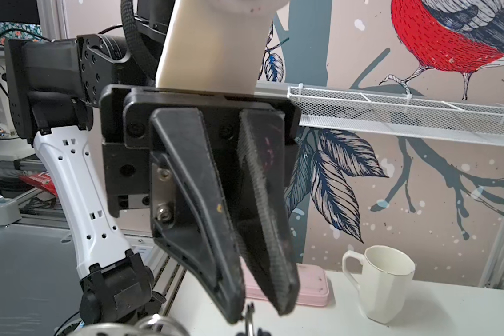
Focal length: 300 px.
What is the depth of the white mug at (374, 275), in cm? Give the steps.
Real size ≈ 12.0 cm
Opposite edges: (362, 310), (385, 246)
Apparent size = √((385 − 362)² + (310 − 246)²) = 68 px
Depth = focal length × real size ÷ apparent size = 300 × 12.0 ÷ 68 = 52.9 cm
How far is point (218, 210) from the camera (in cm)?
10.6
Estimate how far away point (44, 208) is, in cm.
83.9
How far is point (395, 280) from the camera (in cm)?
50.4
